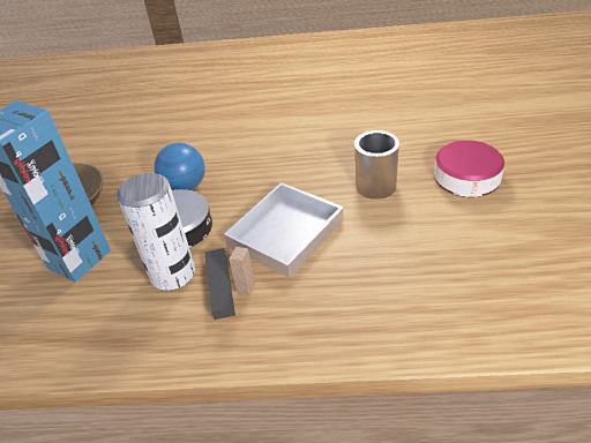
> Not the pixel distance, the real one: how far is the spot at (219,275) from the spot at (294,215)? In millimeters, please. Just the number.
135
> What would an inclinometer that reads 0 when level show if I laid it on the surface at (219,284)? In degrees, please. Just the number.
0
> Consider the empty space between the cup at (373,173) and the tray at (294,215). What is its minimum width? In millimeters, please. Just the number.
51
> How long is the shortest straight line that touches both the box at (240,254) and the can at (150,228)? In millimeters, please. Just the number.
59
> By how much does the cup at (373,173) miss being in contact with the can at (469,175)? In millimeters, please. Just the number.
50
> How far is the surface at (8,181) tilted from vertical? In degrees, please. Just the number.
0
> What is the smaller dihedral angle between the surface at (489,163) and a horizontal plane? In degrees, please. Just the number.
0
